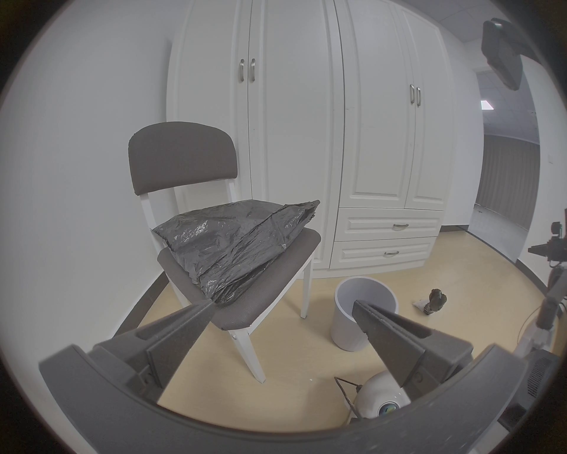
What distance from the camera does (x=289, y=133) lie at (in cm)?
56.1

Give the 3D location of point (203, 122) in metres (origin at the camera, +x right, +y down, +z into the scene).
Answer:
(-0.338, -0.448, 0.527)

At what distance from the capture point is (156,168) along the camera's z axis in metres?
0.325

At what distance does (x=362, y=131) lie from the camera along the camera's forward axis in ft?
1.800

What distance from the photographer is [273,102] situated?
19.93 inches

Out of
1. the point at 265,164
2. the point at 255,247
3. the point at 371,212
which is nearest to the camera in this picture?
the point at 255,247

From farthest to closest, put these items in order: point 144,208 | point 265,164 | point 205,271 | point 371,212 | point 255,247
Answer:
point 371,212 > point 265,164 > point 144,208 > point 255,247 > point 205,271

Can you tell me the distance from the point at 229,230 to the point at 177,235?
12.9cm

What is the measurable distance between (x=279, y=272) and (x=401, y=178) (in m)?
0.770

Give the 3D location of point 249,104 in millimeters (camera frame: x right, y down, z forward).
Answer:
(-134, -496, 506)

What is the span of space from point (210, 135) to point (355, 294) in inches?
32.62

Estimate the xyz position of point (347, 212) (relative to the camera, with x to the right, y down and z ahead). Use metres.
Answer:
(0.312, -0.072, 0.706)

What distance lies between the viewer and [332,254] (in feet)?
2.644

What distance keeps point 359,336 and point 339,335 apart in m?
0.090

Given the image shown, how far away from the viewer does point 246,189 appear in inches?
25.86

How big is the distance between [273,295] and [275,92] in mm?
700

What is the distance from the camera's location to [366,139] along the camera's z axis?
56.4 cm

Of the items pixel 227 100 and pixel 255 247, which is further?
pixel 227 100

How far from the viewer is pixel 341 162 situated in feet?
1.999

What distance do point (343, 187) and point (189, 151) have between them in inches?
24.49

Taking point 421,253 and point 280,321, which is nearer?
point 280,321

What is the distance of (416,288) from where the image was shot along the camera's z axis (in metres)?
0.718
